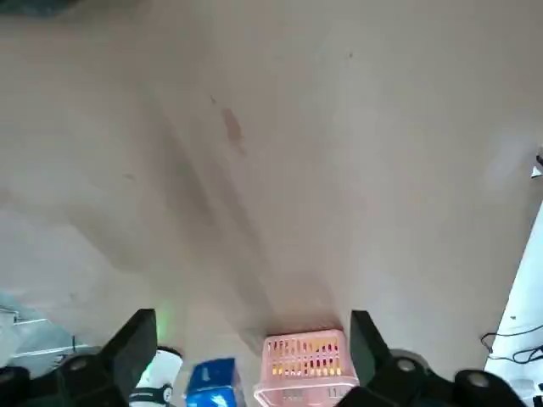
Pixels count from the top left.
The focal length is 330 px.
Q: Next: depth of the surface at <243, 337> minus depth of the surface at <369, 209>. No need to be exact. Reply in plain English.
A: Along the optical axis, the surface at <243, 337> is offset behind the surface at <369, 209> by 36 cm.
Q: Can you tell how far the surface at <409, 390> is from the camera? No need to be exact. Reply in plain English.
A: Measured from the camera, the surface at <409, 390> is 9 cm away.
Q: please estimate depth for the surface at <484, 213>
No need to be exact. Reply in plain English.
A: In camera coordinates, the surface at <484, 213> has a depth of 60 cm.
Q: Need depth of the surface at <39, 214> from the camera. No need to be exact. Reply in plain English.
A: From the lens, the surface at <39, 214> is about 62 cm away.
